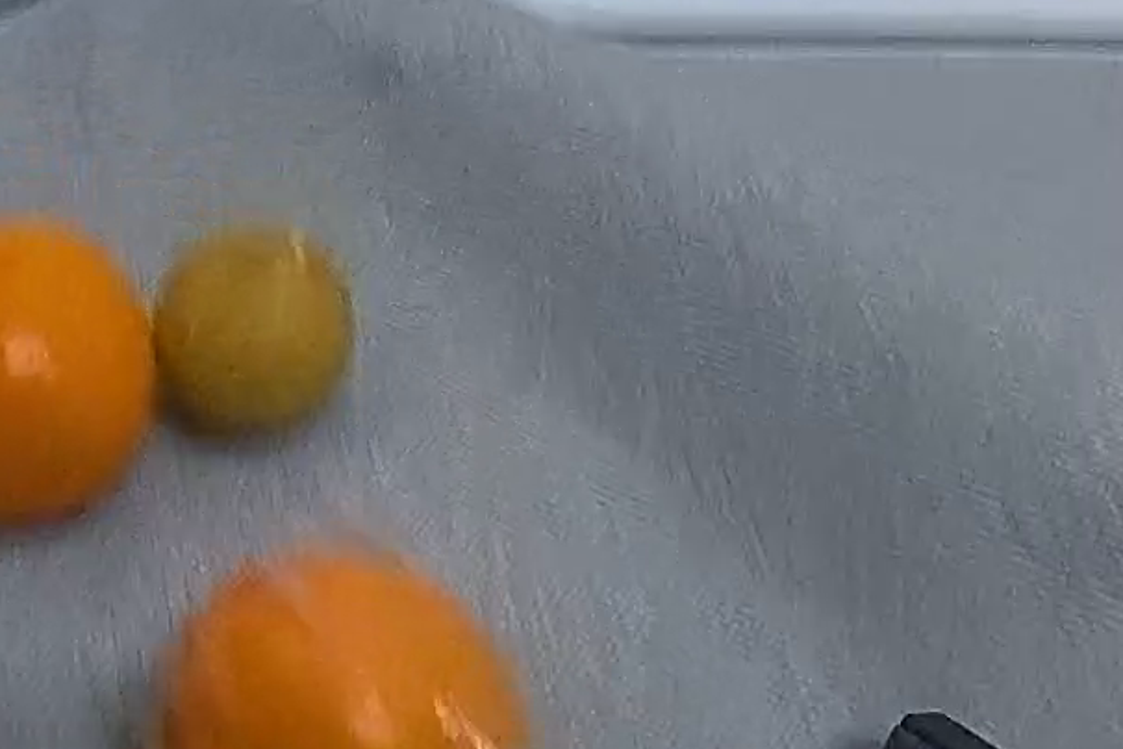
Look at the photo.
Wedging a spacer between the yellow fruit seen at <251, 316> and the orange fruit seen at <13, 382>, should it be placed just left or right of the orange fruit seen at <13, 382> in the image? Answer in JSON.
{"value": "right"}
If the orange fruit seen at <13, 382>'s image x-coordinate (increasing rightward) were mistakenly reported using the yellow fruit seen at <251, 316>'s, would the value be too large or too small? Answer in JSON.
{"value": "too large"}
